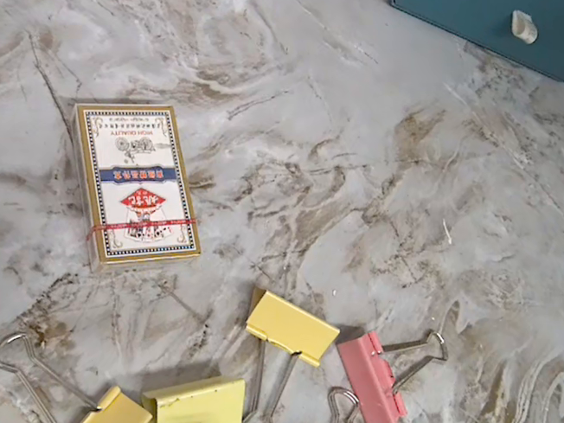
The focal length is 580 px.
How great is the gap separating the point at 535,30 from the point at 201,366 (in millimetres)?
359

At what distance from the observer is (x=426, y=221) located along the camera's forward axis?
1.441 ft

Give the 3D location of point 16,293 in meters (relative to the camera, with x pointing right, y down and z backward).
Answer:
(-0.137, 0.040, -0.276)

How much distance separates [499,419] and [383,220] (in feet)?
0.467

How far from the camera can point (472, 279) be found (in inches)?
17.43

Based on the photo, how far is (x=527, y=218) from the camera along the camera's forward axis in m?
0.492

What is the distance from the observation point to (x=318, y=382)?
0.352 metres

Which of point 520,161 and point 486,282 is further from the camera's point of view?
point 520,161

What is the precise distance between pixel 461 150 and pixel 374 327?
16.3 centimetres

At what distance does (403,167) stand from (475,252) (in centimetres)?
7.6

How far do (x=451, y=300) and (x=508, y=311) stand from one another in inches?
1.94

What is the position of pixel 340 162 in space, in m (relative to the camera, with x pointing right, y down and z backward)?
(0.034, -0.029, -0.418)

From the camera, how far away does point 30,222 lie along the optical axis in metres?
0.292

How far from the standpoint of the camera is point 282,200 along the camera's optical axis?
1.256 feet

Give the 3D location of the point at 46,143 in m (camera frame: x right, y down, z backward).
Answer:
(-0.134, -0.036, -0.312)

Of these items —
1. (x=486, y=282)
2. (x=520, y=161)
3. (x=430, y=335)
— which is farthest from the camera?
(x=520, y=161)

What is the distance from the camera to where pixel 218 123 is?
0.377 metres

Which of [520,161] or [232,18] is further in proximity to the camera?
[520,161]

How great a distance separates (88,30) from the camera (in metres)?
0.351

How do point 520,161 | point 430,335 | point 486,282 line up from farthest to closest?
point 520,161 > point 486,282 > point 430,335

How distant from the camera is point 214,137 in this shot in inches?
14.65
